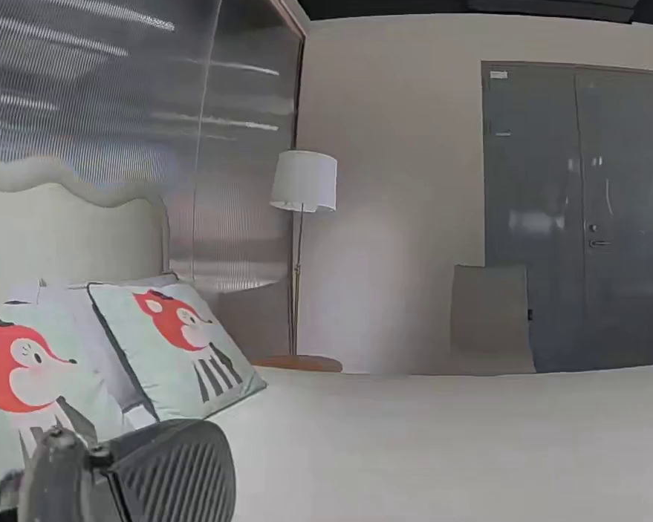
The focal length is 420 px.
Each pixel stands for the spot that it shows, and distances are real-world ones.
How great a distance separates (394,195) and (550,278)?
124.0cm

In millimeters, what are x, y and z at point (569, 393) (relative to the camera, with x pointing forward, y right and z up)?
(974, 631, -376)

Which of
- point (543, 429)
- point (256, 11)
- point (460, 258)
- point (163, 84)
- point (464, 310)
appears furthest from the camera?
point (460, 258)

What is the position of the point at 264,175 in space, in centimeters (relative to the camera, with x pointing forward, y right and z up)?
(266.9, -40.5, 52.9)

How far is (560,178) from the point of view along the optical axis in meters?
2.555

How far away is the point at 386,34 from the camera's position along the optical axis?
114.20 inches

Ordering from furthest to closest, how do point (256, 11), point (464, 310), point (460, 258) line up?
point (460, 258), point (256, 11), point (464, 310)

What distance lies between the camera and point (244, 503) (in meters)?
0.622

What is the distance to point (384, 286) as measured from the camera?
2.879 metres

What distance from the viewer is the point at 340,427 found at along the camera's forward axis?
0.935 m

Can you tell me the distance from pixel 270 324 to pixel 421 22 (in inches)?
95.86

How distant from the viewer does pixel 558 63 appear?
2529mm

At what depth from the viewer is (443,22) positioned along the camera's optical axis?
2772 millimetres

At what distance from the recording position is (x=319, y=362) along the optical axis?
203.1 cm

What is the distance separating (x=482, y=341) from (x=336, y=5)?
9.166ft

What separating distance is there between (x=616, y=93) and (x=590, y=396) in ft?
8.546

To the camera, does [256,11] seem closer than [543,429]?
No

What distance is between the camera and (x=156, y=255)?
1.563 metres

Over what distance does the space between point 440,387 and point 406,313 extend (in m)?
1.688

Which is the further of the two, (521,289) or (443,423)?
(521,289)

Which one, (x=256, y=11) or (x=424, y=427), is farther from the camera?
(x=256, y=11)

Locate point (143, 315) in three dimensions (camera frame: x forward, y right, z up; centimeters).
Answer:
(101.8, -46.4, -13.8)

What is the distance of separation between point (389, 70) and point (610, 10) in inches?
70.44
